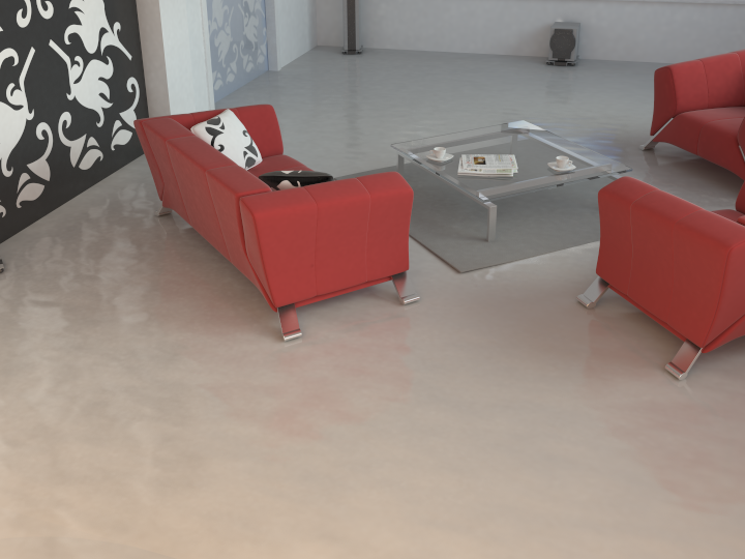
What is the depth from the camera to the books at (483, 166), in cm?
587.4
